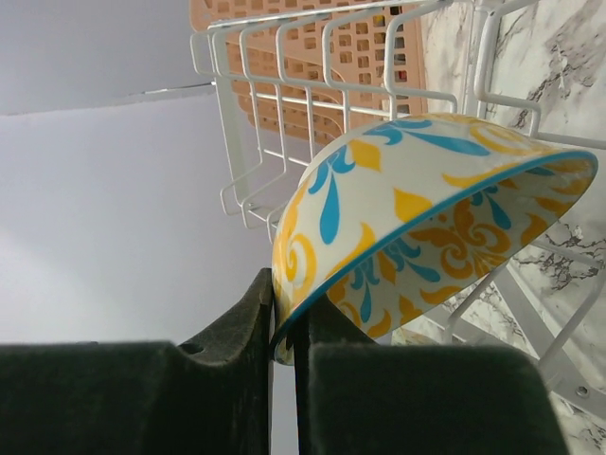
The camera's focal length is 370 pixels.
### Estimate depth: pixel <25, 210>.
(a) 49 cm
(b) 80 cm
(b)

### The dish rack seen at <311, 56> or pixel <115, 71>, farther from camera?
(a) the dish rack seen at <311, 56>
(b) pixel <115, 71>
(b)

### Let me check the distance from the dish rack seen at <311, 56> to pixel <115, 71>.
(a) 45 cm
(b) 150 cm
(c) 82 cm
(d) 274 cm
(a)

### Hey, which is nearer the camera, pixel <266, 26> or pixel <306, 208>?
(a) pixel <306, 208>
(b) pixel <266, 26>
(a)

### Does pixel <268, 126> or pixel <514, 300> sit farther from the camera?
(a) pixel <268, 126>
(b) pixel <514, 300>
(a)

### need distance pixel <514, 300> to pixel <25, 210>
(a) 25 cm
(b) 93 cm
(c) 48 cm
(b)

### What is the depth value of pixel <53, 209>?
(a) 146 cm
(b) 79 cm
(b)

